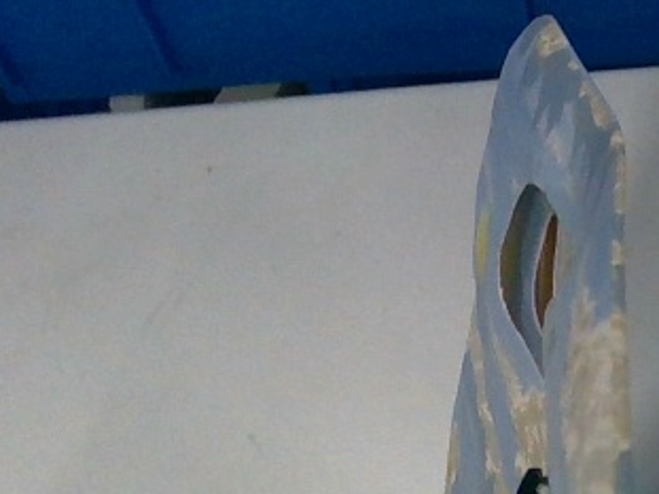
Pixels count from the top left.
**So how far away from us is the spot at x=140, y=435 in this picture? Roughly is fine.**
About 0.28 metres.

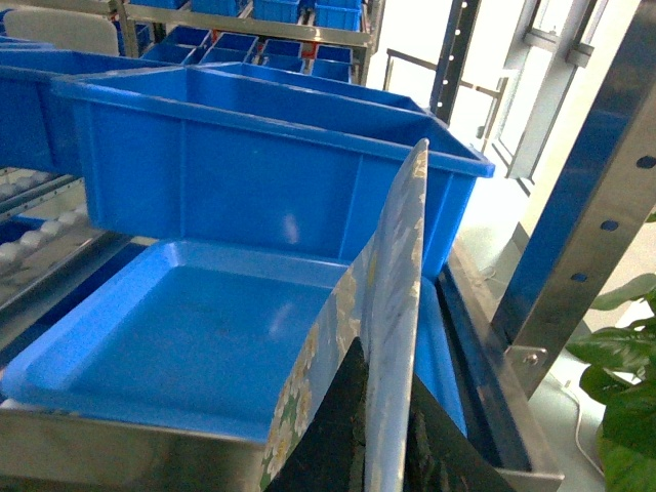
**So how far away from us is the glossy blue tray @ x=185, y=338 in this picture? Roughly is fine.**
About 0.36 metres.

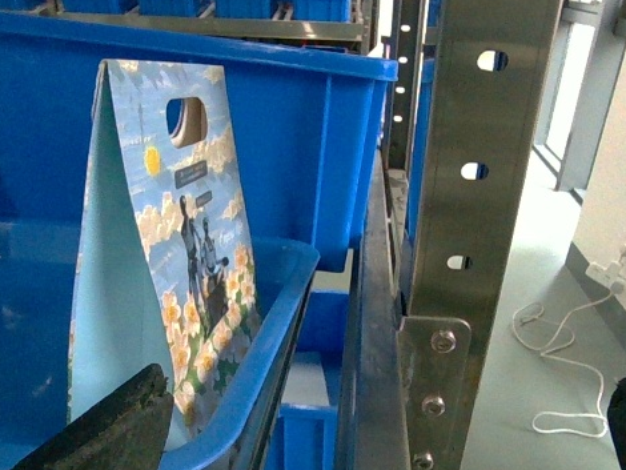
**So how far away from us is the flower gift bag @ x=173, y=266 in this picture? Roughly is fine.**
About 0.22 metres.

